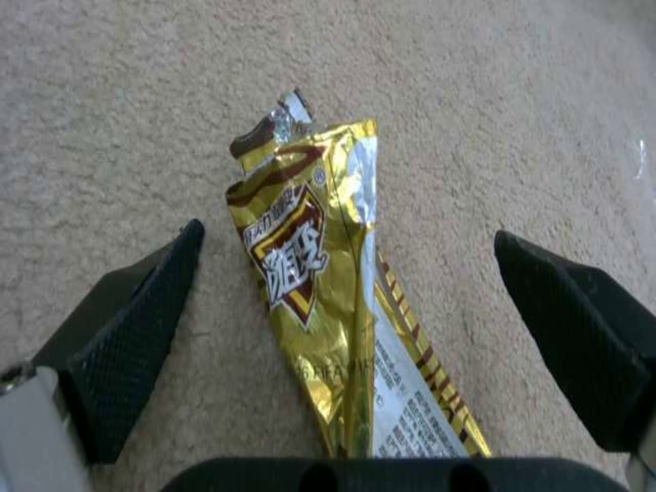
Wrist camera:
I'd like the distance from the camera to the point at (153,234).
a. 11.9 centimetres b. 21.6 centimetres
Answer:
a
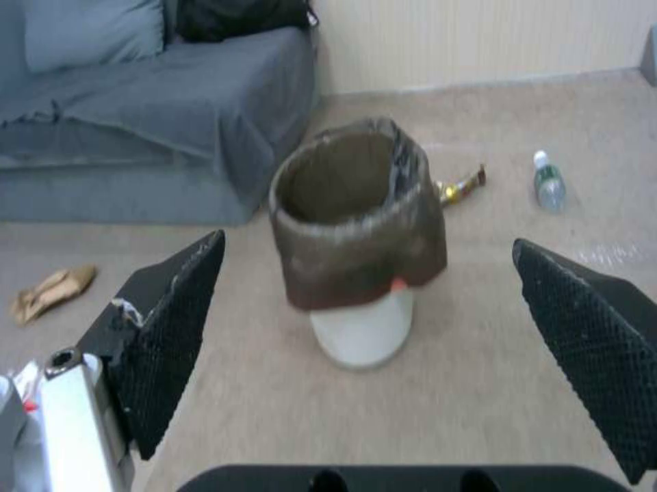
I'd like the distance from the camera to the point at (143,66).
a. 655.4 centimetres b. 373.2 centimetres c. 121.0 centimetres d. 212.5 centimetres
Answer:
c
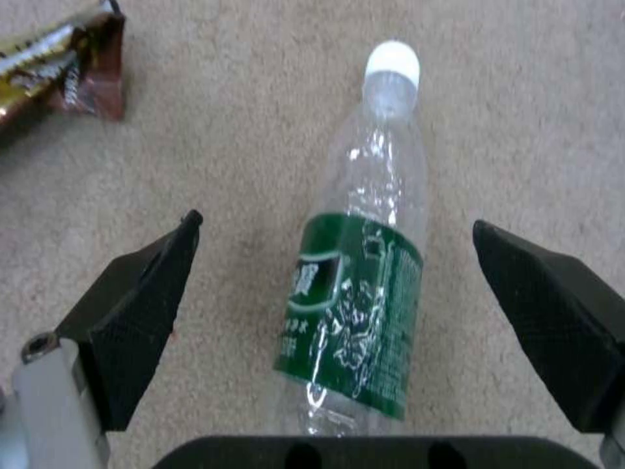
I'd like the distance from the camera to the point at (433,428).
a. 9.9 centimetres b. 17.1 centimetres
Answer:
b
